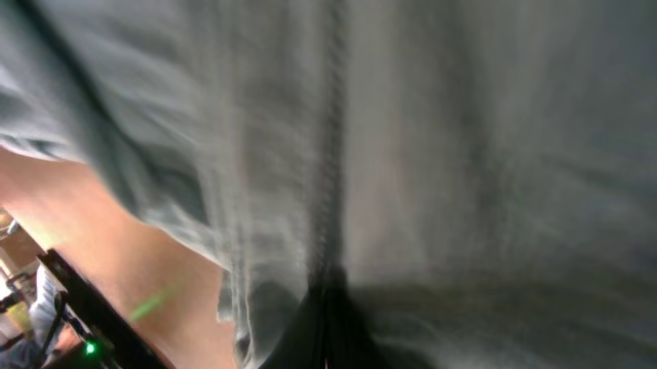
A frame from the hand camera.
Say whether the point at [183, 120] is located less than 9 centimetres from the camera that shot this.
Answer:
Nope
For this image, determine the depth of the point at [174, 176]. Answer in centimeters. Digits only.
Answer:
12.1
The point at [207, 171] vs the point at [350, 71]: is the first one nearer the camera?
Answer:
Nope
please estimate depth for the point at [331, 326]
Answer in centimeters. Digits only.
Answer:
7.1
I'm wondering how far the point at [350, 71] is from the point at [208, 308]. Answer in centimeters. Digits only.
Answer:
17.1
